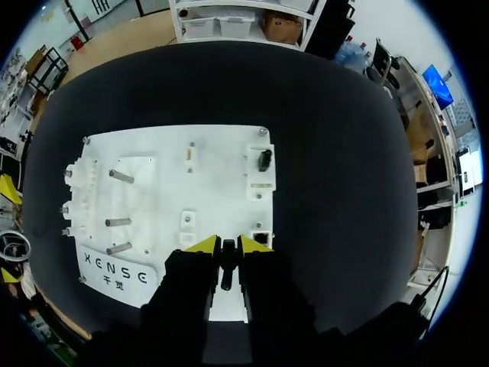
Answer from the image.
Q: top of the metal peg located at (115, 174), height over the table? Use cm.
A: 5.3 cm
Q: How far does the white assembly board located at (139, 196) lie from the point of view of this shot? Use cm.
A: 16.6 cm
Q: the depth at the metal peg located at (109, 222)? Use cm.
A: 11.8 cm
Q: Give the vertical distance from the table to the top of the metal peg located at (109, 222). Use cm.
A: 5.2 cm
